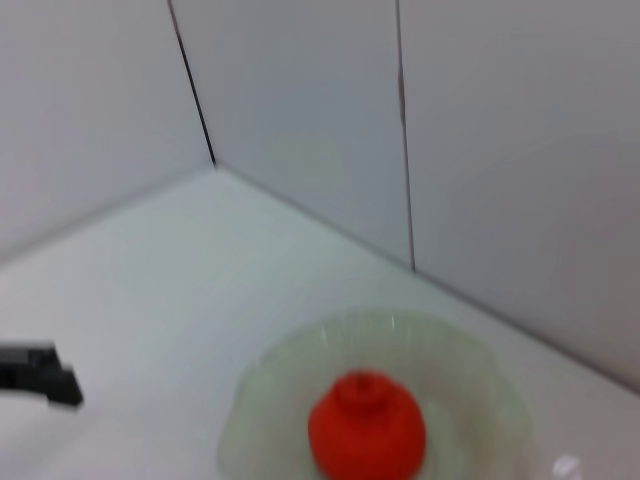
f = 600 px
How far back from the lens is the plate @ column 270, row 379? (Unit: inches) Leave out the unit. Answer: 19.1
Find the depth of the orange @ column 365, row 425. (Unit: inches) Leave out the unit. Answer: 16.8
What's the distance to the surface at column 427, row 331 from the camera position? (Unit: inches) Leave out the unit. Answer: 19.8
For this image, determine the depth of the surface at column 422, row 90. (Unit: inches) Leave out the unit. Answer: 19.9
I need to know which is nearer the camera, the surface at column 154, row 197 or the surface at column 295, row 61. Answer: surface at column 295, row 61
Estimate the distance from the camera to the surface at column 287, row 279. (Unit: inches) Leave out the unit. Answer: 26.0
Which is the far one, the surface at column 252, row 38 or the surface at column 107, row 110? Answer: surface at column 107, row 110
